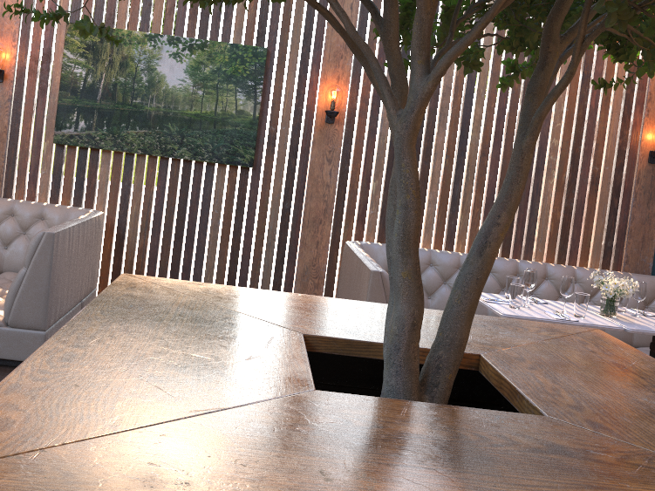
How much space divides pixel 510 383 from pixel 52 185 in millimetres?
5103

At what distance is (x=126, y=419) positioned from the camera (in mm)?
1386

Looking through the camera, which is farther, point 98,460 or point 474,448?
point 474,448

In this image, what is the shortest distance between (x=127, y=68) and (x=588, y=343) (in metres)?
4.61

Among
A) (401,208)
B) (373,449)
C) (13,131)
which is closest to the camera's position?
(373,449)

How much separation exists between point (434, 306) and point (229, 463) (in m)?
5.15

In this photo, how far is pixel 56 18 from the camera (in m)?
2.38

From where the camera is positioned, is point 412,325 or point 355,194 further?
point 355,194

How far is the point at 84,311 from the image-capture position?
6.99 ft

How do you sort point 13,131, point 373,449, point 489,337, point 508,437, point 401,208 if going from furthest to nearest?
point 13,131 → point 489,337 → point 401,208 → point 508,437 → point 373,449

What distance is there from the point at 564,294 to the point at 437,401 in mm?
3520

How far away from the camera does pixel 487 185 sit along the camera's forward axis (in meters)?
6.56

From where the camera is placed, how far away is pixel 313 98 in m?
6.34

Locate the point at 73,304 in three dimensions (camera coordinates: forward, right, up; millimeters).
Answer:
(5325, -1765, -413)

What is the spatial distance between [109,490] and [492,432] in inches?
31.9

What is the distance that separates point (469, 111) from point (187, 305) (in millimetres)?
4580

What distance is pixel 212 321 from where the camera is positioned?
2.23 metres

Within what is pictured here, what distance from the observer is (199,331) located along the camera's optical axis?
2.09 meters

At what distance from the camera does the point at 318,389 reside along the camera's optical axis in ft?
8.83

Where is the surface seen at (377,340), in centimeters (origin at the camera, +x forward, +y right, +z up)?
(228, 14, -27)

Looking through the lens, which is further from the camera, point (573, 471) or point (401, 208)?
point (401, 208)

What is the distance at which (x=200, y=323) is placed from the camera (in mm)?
2177

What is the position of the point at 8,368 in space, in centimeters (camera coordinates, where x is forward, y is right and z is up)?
(466, -194, -75)
